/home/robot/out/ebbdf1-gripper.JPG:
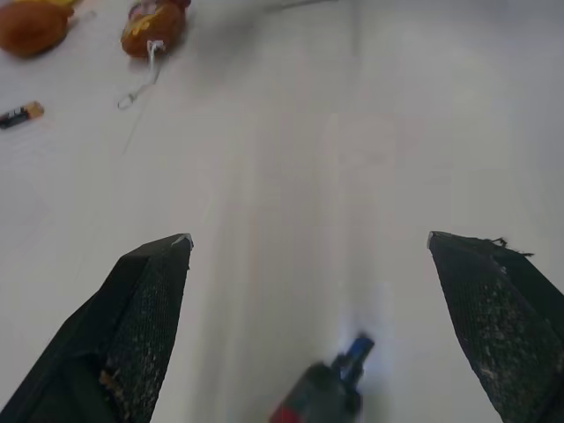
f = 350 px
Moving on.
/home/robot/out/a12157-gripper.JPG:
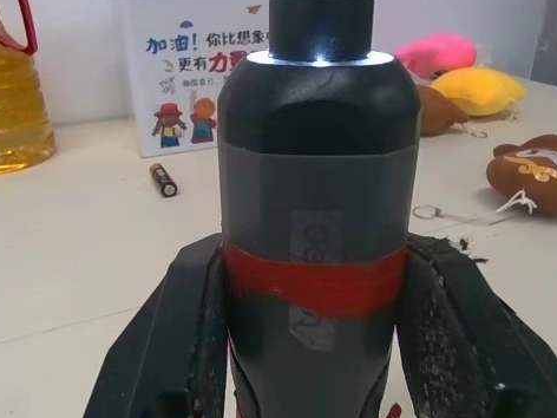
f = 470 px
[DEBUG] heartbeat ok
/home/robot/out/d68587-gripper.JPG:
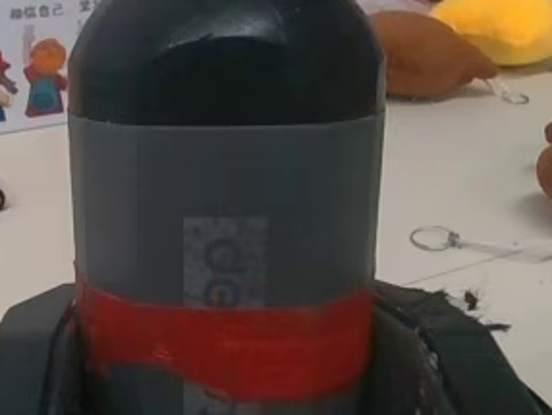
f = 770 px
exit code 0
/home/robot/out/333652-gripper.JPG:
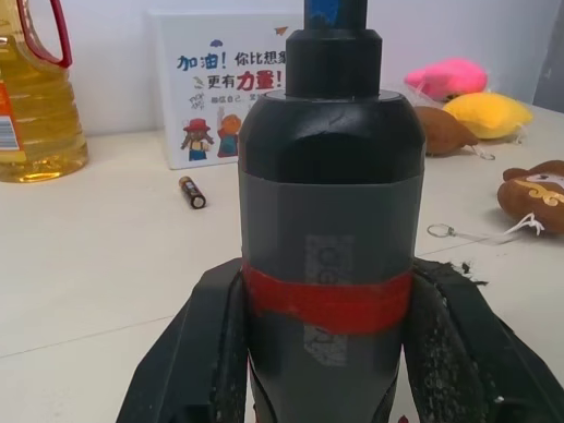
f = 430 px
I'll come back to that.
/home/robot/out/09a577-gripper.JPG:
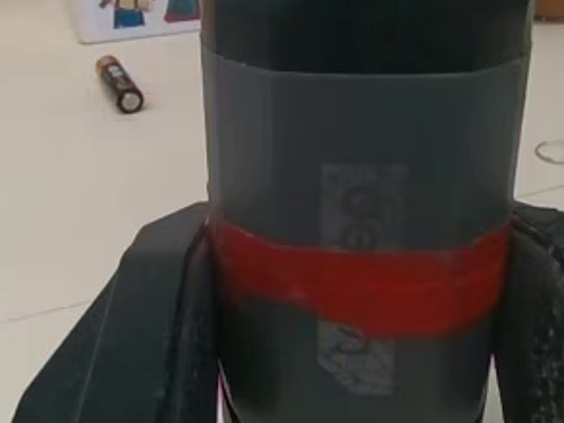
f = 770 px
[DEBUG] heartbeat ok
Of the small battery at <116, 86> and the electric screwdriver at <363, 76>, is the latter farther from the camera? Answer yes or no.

no

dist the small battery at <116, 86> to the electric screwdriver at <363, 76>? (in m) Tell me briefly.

Around 0.321 meters, point to point.

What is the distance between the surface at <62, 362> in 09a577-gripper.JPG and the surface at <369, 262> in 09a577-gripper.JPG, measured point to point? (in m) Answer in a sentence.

I get 0.030 meters.

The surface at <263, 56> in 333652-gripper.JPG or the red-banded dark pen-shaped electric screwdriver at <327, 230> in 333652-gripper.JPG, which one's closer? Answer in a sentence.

The red-banded dark pen-shaped electric screwdriver at <327, 230> in 333652-gripper.JPG is in front.

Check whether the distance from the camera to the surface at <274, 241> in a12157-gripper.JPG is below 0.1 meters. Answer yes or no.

yes

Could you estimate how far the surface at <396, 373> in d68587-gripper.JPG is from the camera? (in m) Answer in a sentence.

Its depth is about 0.080 meters.

